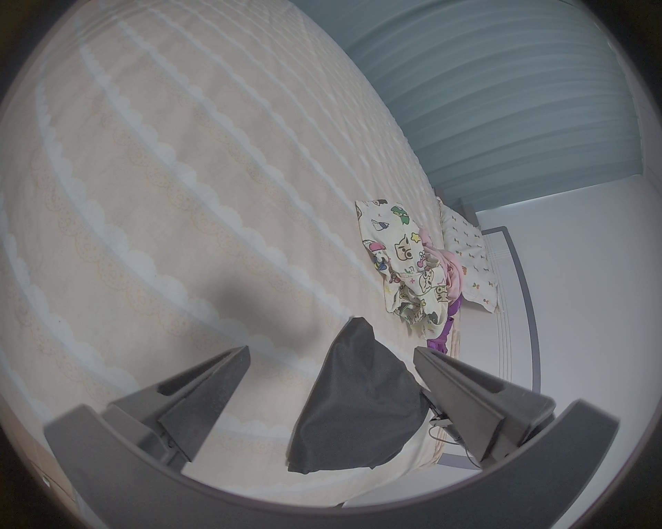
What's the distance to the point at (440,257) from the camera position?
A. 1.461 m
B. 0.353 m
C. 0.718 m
B. 0.353 m
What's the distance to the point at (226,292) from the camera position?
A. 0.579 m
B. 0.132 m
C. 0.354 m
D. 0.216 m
B. 0.132 m
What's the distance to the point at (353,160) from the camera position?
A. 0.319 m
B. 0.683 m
A. 0.319 m
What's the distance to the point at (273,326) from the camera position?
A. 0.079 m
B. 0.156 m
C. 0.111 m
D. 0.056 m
B. 0.156 m
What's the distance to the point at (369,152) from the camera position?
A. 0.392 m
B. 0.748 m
A. 0.392 m
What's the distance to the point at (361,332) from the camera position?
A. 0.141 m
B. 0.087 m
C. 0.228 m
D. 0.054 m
C. 0.228 m
